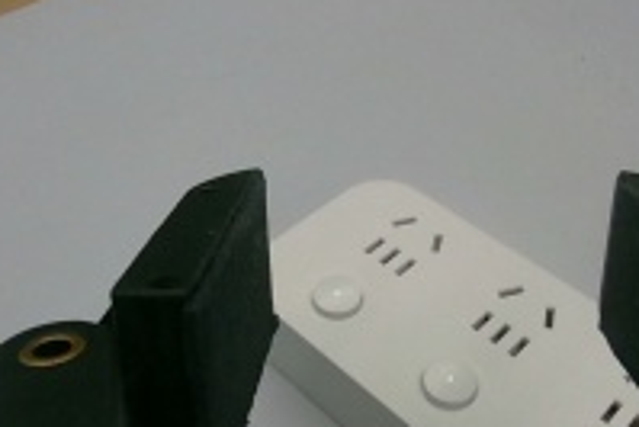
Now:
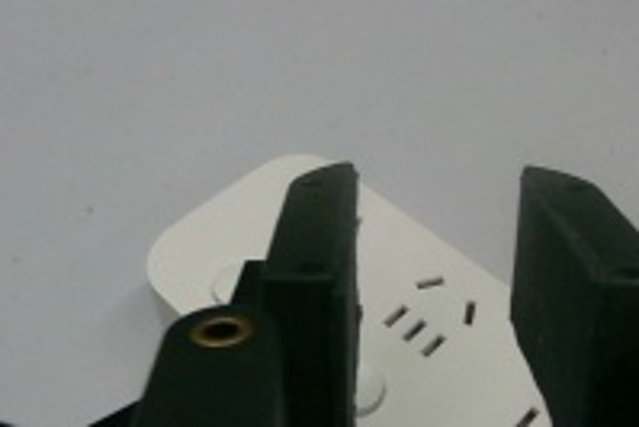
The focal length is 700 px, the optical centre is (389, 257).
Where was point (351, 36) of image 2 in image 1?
[408, 78]
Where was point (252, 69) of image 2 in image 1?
[318, 108]
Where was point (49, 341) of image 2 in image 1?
hidden
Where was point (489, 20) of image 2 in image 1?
[535, 61]
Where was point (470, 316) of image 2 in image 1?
[550, 320]
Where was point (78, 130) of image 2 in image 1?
[164, 166]
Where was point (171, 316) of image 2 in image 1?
hidden
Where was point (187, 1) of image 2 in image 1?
[254, 50]
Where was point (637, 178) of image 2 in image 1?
out of view
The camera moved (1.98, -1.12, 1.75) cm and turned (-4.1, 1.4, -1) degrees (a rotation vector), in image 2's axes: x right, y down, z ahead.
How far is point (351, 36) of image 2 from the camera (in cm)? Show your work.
In image 1: (408, 78)
Lens distortion: small
With the camera's turn undone = (408, 78) rotated by (4.1, -1.4, 1) degrees = (395, 24)
Parallax in x = 395 − 351 = 44 px
Pixels from centre = 395 − 389 = 6 px
Depth = (focal length × move right − pixels from centre × move ahead) / parallax = (700 × 1.98 − 6 × 1.75) / 44 = (1386 − 10.5) / 44 = 1375.5 / 44 = 31.3 cm
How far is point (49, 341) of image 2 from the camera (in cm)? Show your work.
In image 1: hidden, so can't triangulate
Depth by eye ≈ 21.1 cm
